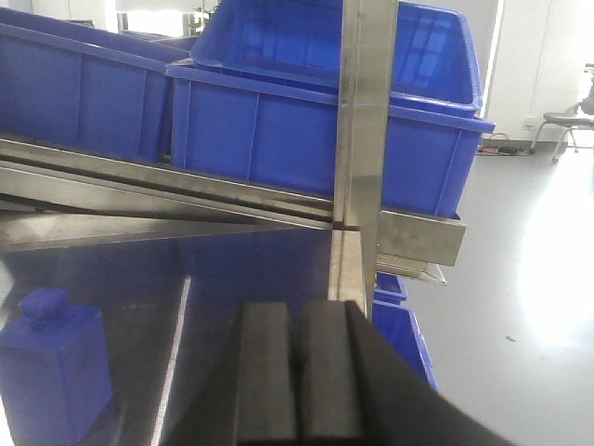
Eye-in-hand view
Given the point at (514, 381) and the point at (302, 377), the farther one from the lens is the point at (514, 381).
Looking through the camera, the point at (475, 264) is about 222.6 centimetres away.
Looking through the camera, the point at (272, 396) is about 8.2 centimetres away.
